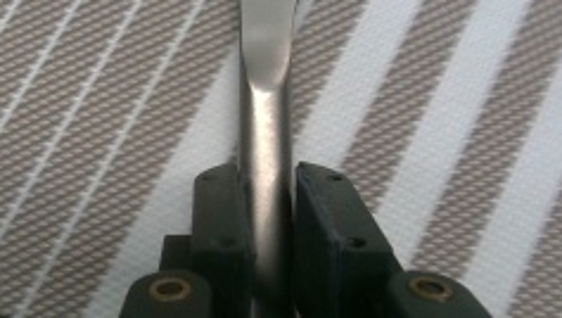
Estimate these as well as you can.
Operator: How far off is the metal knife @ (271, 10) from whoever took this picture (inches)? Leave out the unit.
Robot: 4.0
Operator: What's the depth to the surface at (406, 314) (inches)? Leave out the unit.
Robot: 2.6
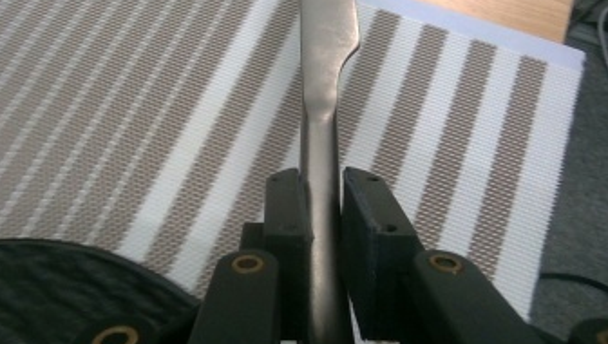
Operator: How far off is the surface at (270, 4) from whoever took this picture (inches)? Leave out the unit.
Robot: 7.4
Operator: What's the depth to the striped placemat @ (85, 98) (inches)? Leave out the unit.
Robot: 6.6
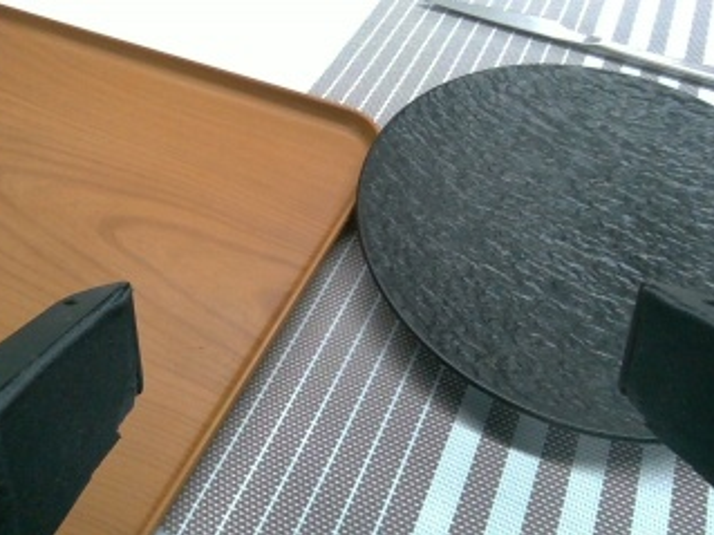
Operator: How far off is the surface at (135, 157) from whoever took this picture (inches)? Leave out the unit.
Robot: 10.7
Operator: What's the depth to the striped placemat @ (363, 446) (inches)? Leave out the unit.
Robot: 7.6
